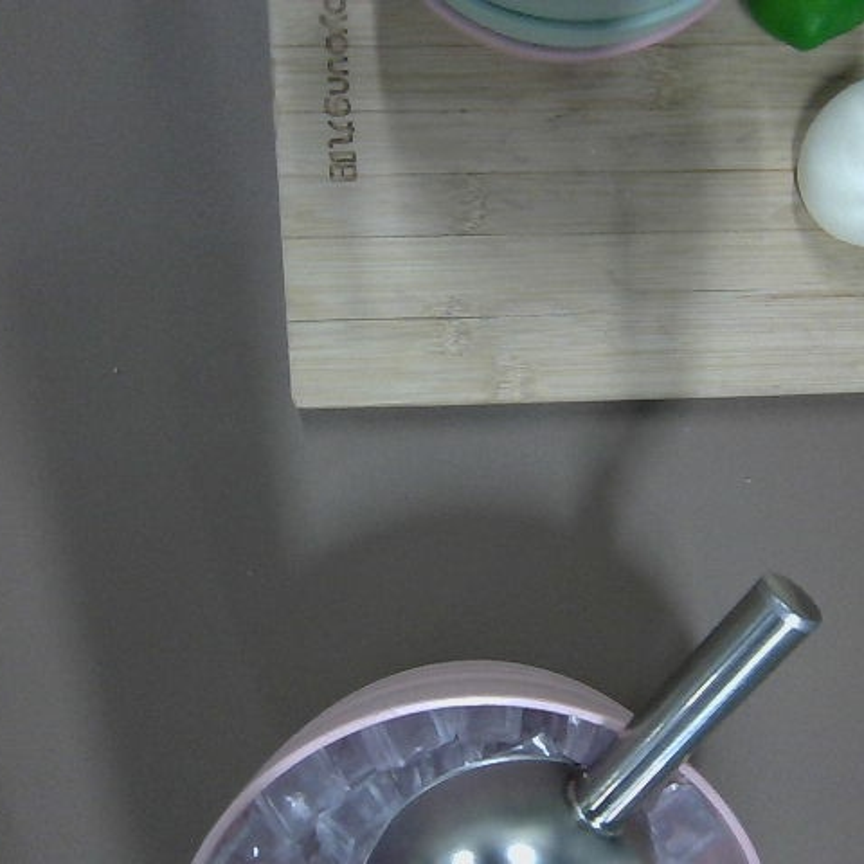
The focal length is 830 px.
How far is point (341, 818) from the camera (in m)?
0.28
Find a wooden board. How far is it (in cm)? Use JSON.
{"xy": [549, 233], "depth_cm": 31.3}
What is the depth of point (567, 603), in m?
0.35
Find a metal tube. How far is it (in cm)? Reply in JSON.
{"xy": [769, 621], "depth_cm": 21.9}
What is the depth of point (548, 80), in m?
0.30
